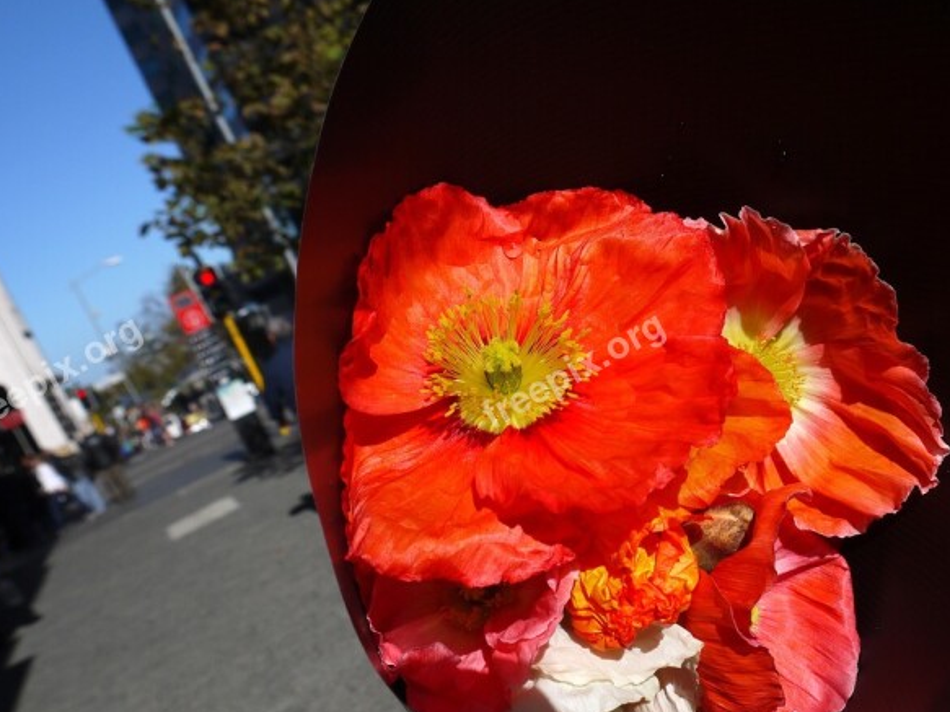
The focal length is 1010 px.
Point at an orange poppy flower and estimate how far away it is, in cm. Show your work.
Position in the image: (523, 377)
Opposite edges: (351, 549), (680, 220)
Apparent size = sqrt((680 - 351)^2 + (549 - 220)^2) = 465 px
Physical size ≈ 11.1 cm
Depth = focal length * physical size / apparent size = 1010 * 11.1 / 465 = 24.1 cm
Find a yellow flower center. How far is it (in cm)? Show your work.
Position in the image: (502, 362)
Opposite edges: (424, 357), (592, 372)
Apparent size = sqrt((592 - 424)^2 + (372 - 357)^2) = 169 px
Physical size ≈ 4.1 cm
Depth = focal length * physical size / apparent size = 1010 * 4.1 / 169 = 24.5 cm
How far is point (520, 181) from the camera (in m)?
0.274
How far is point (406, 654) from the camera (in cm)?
23.2
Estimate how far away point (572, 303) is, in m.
0.246
